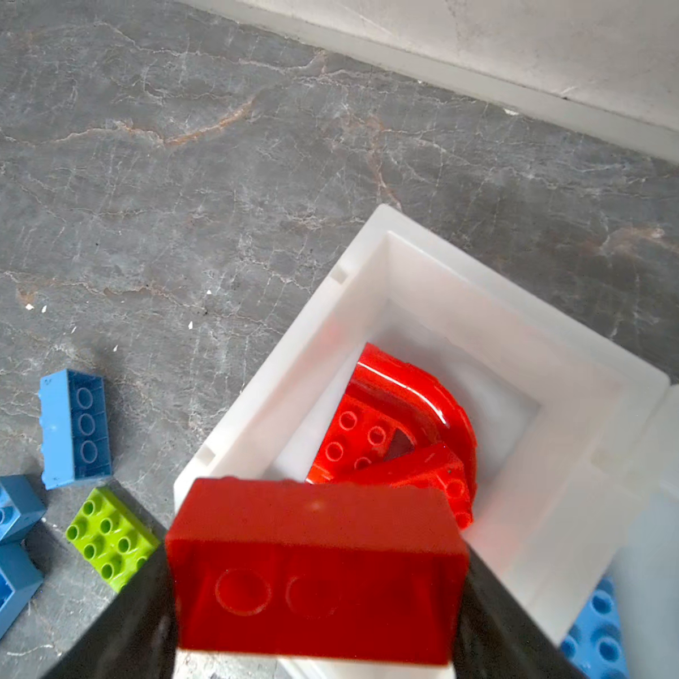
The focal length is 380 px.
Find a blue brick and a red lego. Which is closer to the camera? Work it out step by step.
Blue brick: pixel (71, 392), depth ≈ 23.8 cm
Red lego: pixel (264, 578), depth ≈ 7.9 cm
Compare the depths: 7.9 < 23.8
Closer: red lego
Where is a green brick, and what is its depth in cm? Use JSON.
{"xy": [109, 536], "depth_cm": 22.6}
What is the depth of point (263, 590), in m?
0.079
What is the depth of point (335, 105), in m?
0.273
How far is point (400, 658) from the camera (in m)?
0.081
